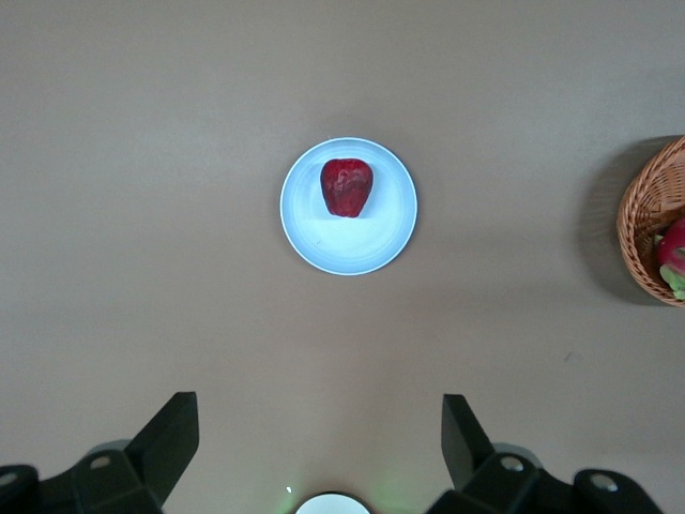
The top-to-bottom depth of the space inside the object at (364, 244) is 0.6 in.
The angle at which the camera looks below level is 80 deg.
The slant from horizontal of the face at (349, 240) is 2 deg.
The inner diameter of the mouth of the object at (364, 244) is 7.3 in.
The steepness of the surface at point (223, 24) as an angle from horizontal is 0 deg.
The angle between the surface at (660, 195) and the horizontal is 18 deg.
